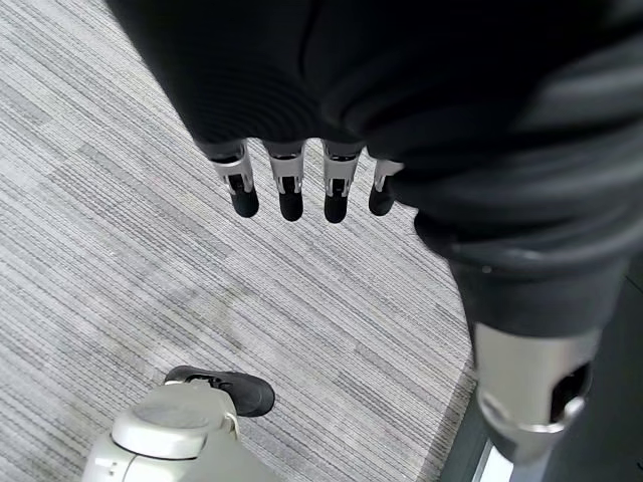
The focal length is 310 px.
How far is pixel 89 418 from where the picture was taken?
49.9cm

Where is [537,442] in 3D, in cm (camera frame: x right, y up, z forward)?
(6.5, -5.7, 9.6)

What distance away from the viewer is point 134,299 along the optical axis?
1.823 ft

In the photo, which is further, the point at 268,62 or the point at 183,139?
the point at 183,139

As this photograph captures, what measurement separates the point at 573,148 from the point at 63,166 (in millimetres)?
757

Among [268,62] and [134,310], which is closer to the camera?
[268,62]

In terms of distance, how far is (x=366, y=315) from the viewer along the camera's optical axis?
0.67 m

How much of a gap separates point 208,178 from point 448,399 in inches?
27.17

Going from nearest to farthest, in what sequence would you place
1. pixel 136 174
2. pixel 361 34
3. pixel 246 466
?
pixel 361 34 → pixel 246 466 → pixel 136 174

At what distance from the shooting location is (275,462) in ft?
1.83

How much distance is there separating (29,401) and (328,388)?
1.574ft

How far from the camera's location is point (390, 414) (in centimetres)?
63.5

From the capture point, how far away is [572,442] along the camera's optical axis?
0.57 meters

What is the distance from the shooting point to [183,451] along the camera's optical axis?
22.7 cm

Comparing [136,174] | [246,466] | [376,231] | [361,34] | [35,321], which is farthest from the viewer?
[376,231]

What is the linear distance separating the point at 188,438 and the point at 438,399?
22.68 inches

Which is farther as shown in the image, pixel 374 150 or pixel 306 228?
pixel 306 228

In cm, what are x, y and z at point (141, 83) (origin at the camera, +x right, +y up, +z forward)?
(-38.6, 36.4, 65.6)

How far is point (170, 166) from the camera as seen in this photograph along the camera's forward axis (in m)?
0.63

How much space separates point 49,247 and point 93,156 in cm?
18.7

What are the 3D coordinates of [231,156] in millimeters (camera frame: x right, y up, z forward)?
(-38, 41, 124)

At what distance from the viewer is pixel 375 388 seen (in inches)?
25.12

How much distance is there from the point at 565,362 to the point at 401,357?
64.6 cm
